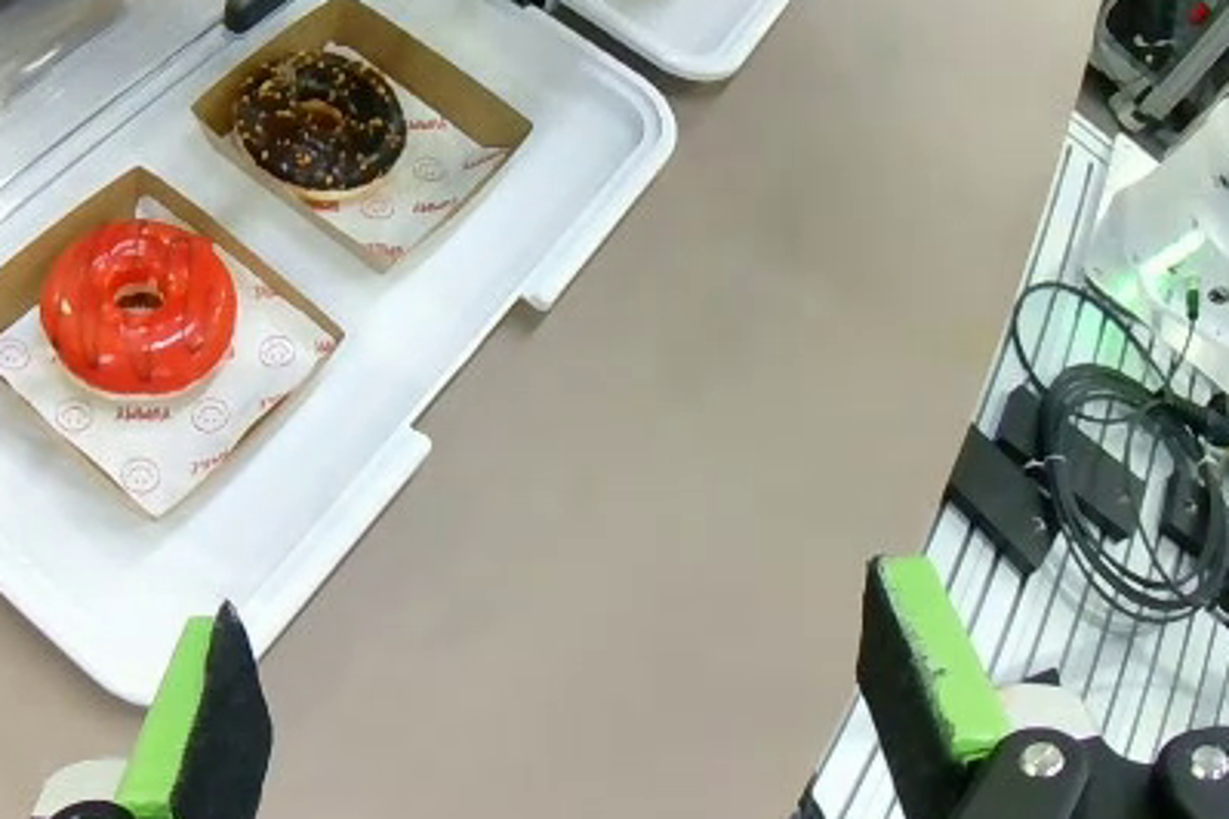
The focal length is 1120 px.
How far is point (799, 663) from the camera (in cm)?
52.4
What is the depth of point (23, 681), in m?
0.436
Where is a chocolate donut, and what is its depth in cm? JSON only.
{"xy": [318, 115], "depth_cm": 59.5}
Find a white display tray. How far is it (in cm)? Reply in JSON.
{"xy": [106, 577], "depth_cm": 45.9}
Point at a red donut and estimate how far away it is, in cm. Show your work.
Location: (140, 306)
Edge pixels: (41, 309), (235, 309)
Span in pixels = 235 - 41 = 194 px
Actual span ~ 9.2 cm
Distance from the camera = focal length * actual span / span in pixels = 1120 * 9.2 / 194 = 53.1 cm
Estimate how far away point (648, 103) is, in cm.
65.9
